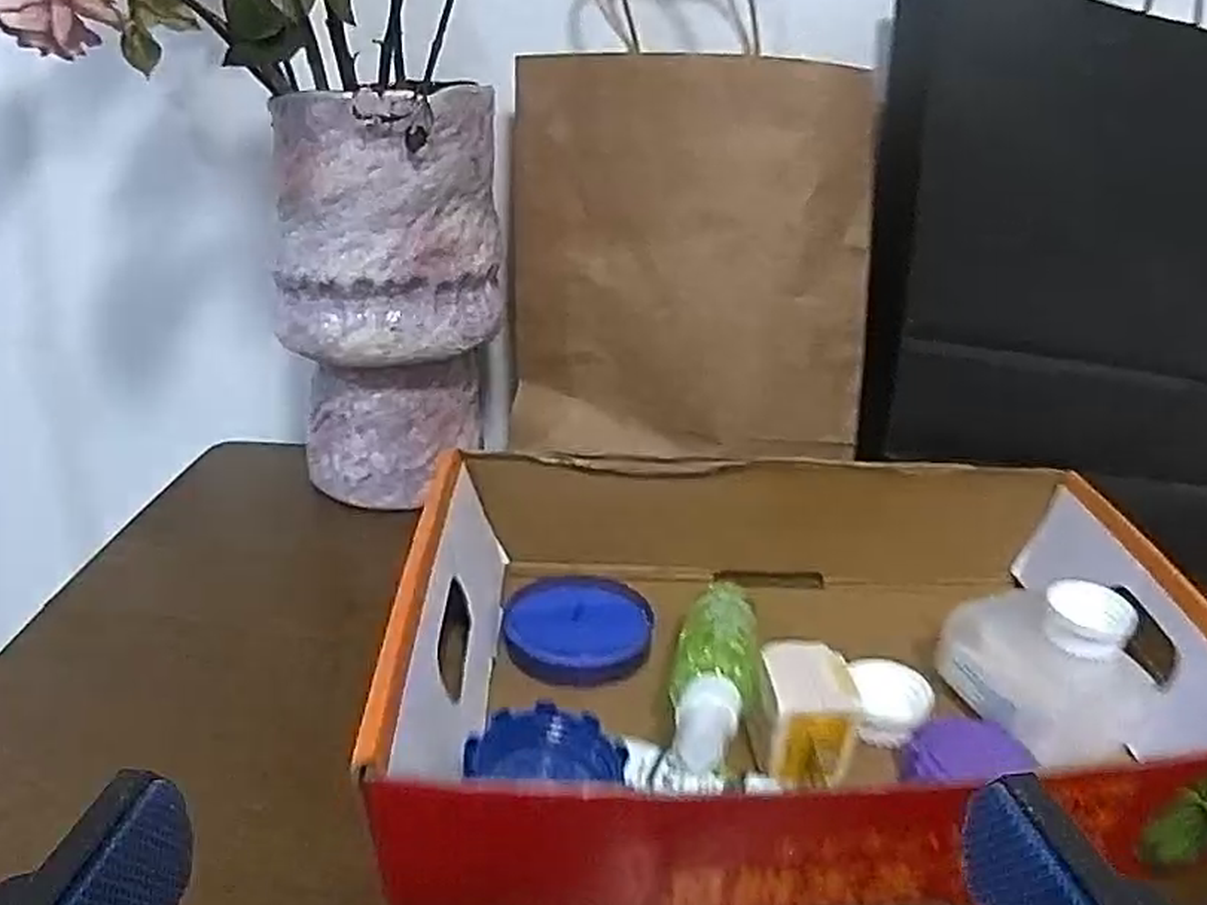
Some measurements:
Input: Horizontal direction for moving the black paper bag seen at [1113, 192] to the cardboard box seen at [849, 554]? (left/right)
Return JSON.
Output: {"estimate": "left"}
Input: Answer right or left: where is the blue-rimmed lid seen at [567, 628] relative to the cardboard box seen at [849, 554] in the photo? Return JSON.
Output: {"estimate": "left"}
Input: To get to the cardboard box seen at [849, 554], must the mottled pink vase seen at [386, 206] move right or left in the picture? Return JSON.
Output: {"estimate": "right"}
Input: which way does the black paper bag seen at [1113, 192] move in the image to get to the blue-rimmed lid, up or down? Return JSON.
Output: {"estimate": "down"}
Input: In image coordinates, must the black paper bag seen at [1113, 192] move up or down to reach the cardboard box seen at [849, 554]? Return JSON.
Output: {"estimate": "down"}
